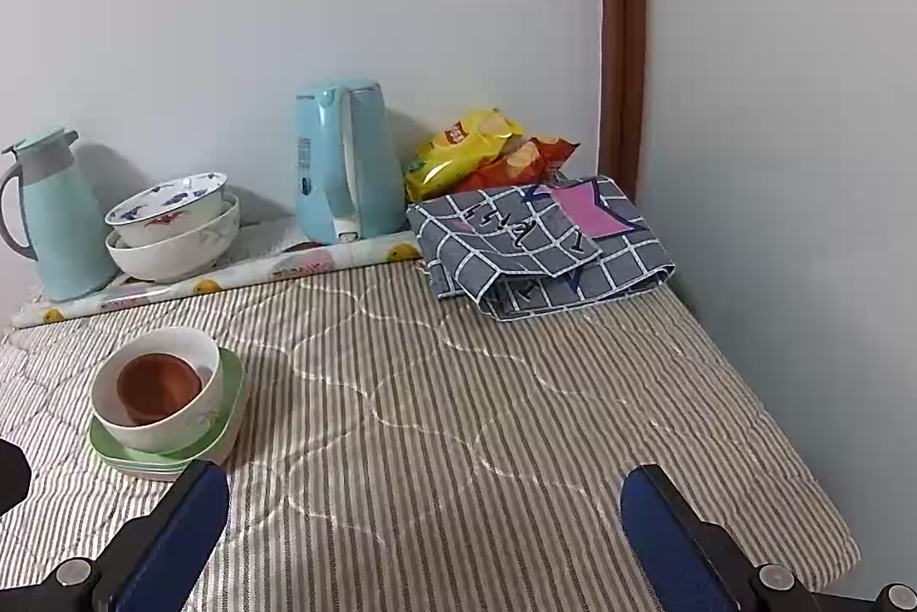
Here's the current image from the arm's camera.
how wide would u say the blue kettle @ (348, 195) is
A rough figure will do.
12 centimetres.
Identify the one closer to the camera: the pale blue jug @ (66, 234) or the green plate.
The green plate.
Tell me the distance from the viewpoint to the blue kettle @ (348, 195). A rough figure will do.
56 centimetres.
